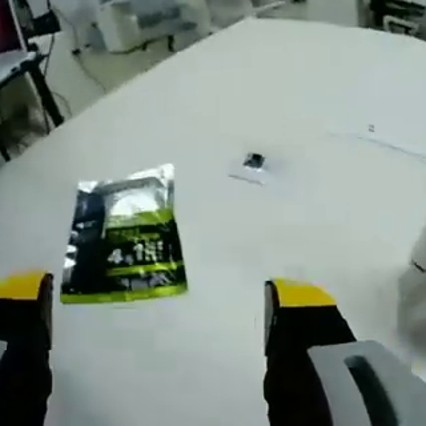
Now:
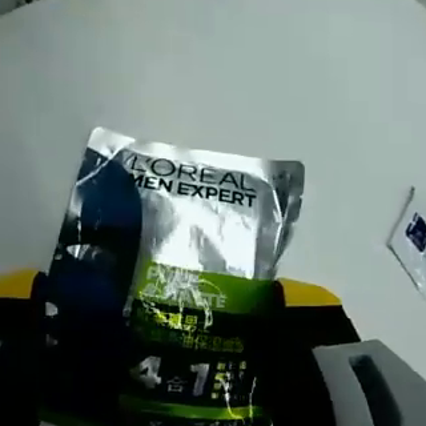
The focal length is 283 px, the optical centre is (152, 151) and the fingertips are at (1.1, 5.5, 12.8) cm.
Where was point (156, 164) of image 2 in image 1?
[107, 186]
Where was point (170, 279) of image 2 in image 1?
[119, 219]
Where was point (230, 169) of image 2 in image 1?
[138, 178]
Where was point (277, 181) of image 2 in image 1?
[160, 173]
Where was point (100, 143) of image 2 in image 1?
[84, 187]
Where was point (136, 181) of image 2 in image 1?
[101, 195]
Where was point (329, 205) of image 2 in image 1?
[196, 172]
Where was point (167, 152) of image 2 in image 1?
[111, 181]
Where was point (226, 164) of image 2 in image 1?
[137, 176]
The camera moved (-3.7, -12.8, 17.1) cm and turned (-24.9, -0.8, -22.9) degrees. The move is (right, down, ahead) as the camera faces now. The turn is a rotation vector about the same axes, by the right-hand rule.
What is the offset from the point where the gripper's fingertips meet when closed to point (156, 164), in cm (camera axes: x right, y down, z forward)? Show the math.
Match in image 1: (107, 186)
Lens distortion: small
Corrected for the turn = (107, 186) rotated by (24.9, 0.8, 22.9) degrees = (124, 42)
Disparity in y = 42 - 164 = -122 px
Pixels from centre = 42 - 151 = -109 px
Depth = (focal length × move down - pixels from centre × move ahead) / disparity = (283 × (-12.8) - (-109) × 17.1) / (-122) = (-3622.4 - (-1863.9)) / (-122) = -1758.5 / (-122) = 14.4 cm
Right of the camera = (x - centre x) × depth / focal length = (156 - 152) × 14.4 / 283 = 0.2 cm
Down from the camera = (y - centre y) × depth / focal length = (164 - 151) × 14.4 / 283 = 0.7 cm
From the fingertips = (right, down, depth) - fingertips = (0.2, 0.7, 14.4) - (1.1, 5.5, 12.8) = (-0.9, -4.8, 1.6) cm
If I closed now, would that point be between the fingertips? no
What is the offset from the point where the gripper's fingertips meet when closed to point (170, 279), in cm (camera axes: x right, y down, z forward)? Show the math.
Match in image 1: (119, 219)
Lens distortion: significant, but it mostly cancels in the depth
Corrected for the turn = (119, 219) rotated by (24.9, 0.8, 22.9) degrees = (124, 80)
Disparity in y = 80 - 279 = -199 px
Pixels from centre = 80 - 151 = -71 px
Depth = (focal length × move down - pixels from centre × move ahead) / disparity = (283 × (-12.8) - (-71) × 17.1) / (-199) = (-3622.4 - (-1214.1)) / (-199) = -2408.3 / (-199) = 12.1 cm
Right of the camera ≈ 0.8 cm
Down from the camera ≈ 5.9 cm
From the fingertips = (right, down, depth) - fingertips = (0.8, 5.9, 12.1) - (1.1, 5.5, 12.8) = (-0.3, 0.4, -0.7) cm
If I closed now, would that point be between the fingertips? yes
